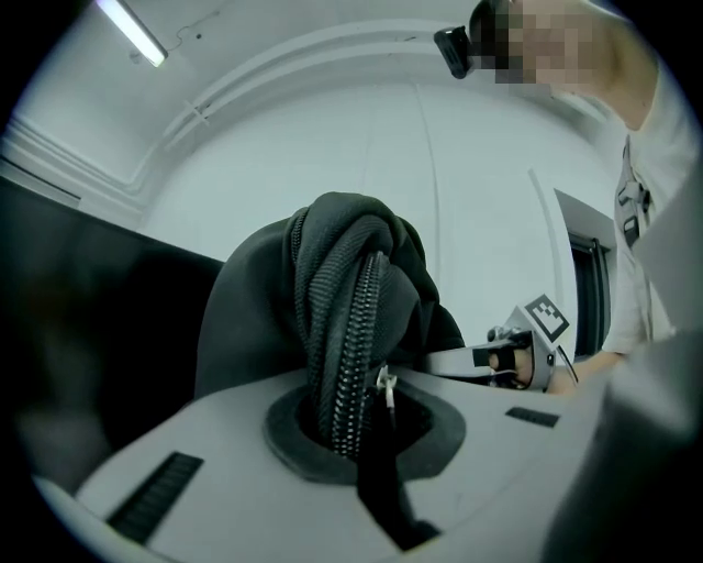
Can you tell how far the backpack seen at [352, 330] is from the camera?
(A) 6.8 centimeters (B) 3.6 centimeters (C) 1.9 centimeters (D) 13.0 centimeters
A
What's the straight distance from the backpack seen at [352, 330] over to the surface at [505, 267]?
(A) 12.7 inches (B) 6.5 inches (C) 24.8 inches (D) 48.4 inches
C
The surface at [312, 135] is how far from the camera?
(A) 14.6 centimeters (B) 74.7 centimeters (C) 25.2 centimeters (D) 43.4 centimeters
B
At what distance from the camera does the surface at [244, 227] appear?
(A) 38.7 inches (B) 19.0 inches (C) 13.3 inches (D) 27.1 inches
D
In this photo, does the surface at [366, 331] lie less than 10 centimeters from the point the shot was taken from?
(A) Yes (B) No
A
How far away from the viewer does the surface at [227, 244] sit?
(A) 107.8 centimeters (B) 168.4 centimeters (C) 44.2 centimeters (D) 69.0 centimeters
D
